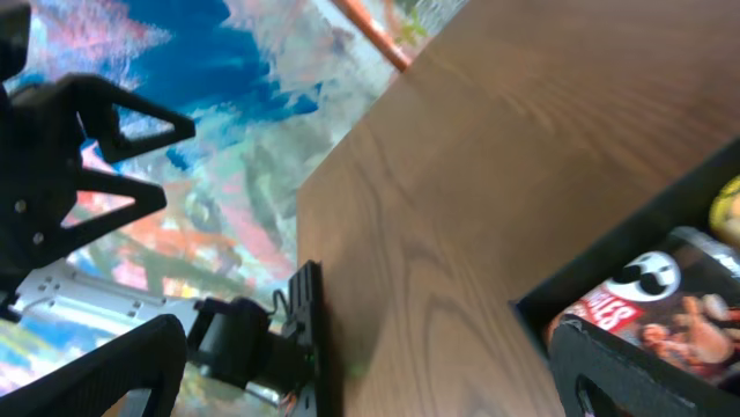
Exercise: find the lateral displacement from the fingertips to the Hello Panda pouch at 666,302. It's 155 mm right.
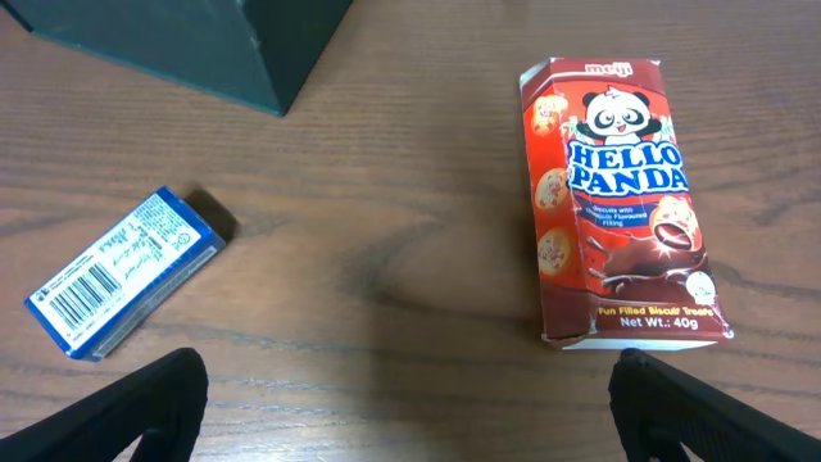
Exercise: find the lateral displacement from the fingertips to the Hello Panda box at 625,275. It's 90 mm right.
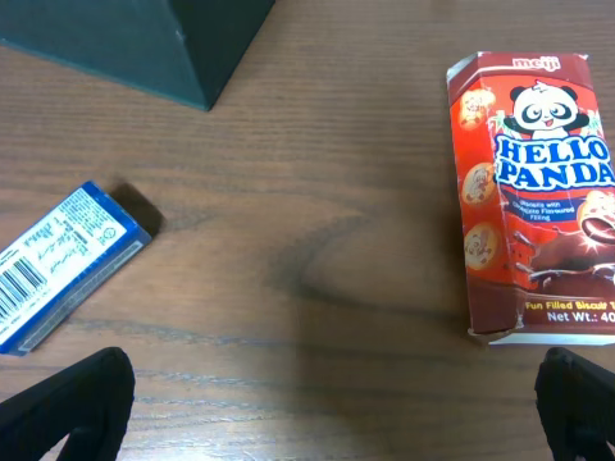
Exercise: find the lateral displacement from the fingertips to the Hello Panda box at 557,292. It's 90 mm right.
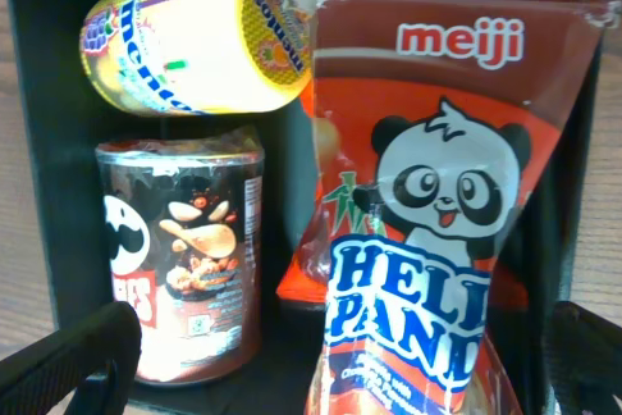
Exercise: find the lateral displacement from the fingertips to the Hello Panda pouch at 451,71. It's 21 mm right.
